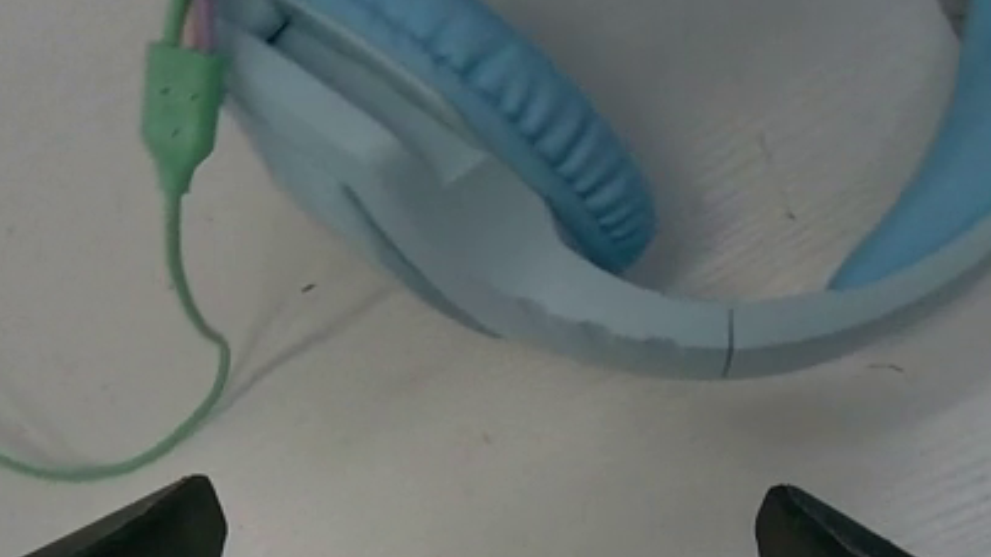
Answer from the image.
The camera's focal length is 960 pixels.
### Would the left arm have the shorter reach to the small green plug at pixel (187, 92), if arms stood at the photo's left and right edges?
yes

### With the camera turning rightward, would whatever is at the centre of the current view leave the shot later or earlier than the small green plug at pixel (187, 92)?
later

